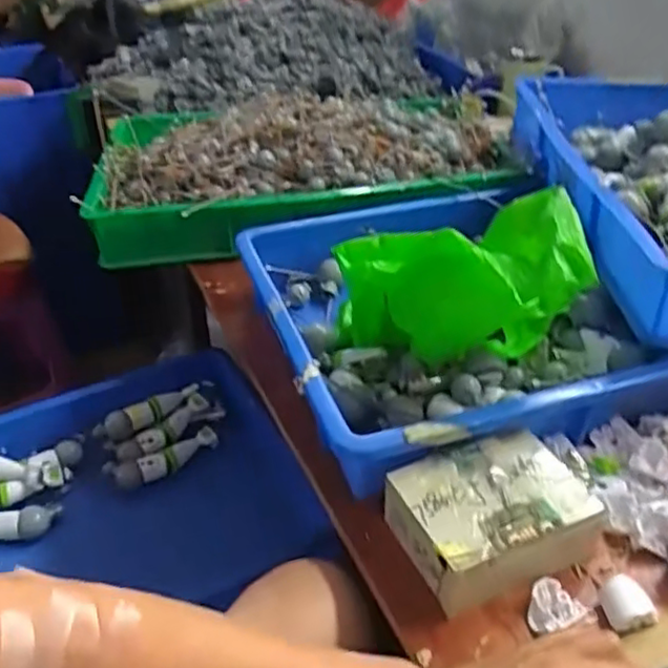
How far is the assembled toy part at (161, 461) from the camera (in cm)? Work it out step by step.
Opposite edges: (113, 479), (218, 438)
True span ~ 13.9 cm
Span in pixels = sqrt((218 - 113)**2 + (479 - 438)**2) = 113 px
Focal length ~ 700 px
Distance = focal length * true span / span in pixels = 700 * 13.9 / 113 = 86.1 cm
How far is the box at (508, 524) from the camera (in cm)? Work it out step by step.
Opposite edges: (405, 553), (581, 478)
True span ~ 13.5 cm
Span in pixels = sqrt((581 - 405)**2 + (553 - 478)**2) = 191 px
Distance = focal length * true span / span in pixels = 700 * 13.5 / 191 = 49.5 cm
